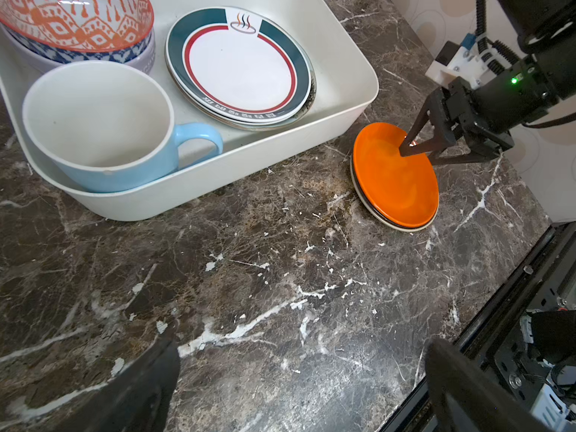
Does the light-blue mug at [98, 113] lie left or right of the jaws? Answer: left
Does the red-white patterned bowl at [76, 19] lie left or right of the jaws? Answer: left
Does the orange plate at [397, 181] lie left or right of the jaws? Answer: right
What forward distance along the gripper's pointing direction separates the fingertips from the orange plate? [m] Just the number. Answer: 0.296
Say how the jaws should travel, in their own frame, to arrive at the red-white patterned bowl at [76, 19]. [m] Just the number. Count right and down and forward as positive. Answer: -0.225, -0.136, 0.251
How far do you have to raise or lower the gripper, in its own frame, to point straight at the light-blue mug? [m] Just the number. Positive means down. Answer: -0.063
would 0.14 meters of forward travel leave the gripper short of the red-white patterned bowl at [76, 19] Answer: yes
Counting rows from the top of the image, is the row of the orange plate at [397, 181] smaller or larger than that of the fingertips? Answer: smaller
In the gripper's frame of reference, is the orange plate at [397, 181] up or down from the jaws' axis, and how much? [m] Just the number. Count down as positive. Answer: 0.046
